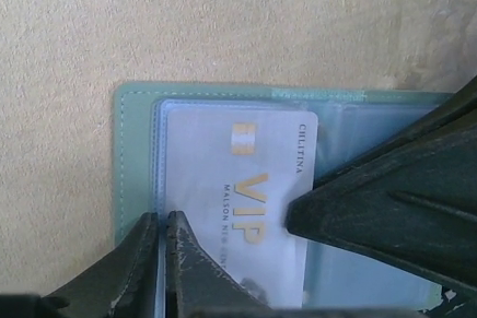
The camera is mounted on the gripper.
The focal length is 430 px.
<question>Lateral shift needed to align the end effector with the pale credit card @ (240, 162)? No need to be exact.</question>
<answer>Right: 1 inch</answer>
